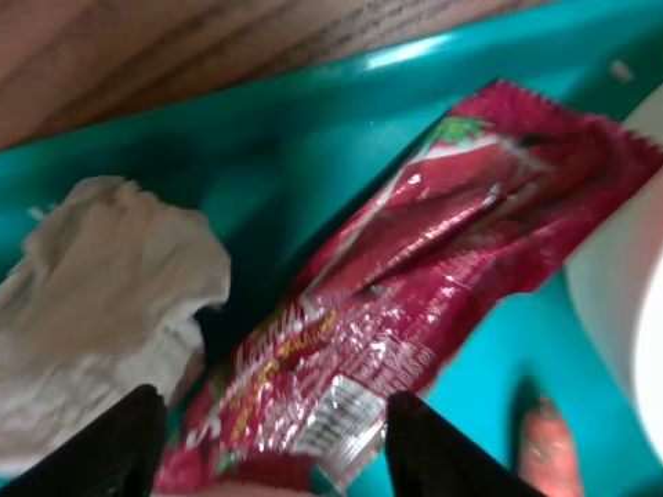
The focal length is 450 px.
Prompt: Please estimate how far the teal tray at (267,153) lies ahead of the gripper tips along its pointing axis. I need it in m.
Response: 0.045 metres

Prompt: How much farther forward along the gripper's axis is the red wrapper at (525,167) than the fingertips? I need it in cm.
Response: 2.0 centimetres

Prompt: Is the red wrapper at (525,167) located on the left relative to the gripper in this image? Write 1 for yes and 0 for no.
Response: 0

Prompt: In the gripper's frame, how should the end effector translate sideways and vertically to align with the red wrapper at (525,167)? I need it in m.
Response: 0.053 metres right, 0.047 metres up

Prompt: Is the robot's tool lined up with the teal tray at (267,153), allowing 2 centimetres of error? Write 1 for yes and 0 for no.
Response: 0

